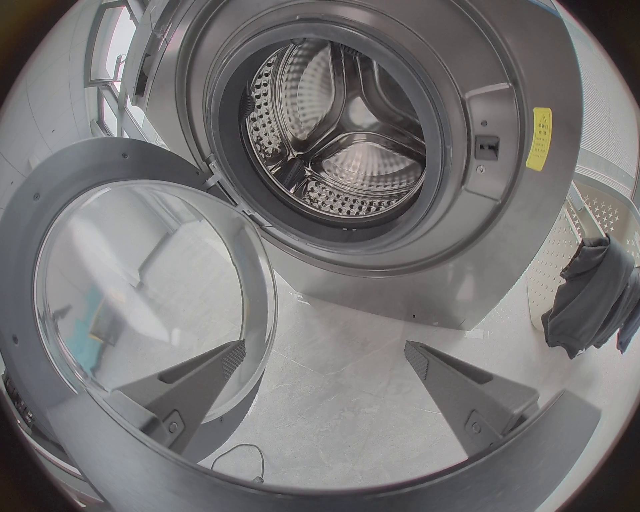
Depth of the spot at (175, 336) from the viewer?
Answer:
approximately 0.822 metres
Depth of the spot at (355, 97) from the viewer?
Answer:
approximately 0.295 metres
Depth of the spot at (298, 408) from the viewer?
Answer:
approximately 0.402 metres
Depth of the spot at (285, 128) from the viewer?
Answer:
approximately 0.443 metres
Depth of the spot at (289, 227) from the viewer?
Answer:
approximately 0.324 metres
Depth of the spot at (344, 246) from the viewer?
Answer:
approximately 0.288 metres
camera to the spot at (474, 322) distance pls
Answer:
approximately 0.290 metres
